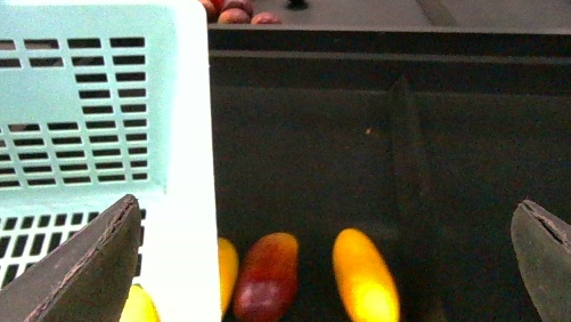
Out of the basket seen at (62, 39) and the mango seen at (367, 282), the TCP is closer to the basket.
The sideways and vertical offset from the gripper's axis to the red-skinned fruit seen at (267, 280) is three centimetres to the left and thirty-two centimetres down.
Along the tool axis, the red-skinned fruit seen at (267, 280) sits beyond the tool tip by twenty-five centimetres.
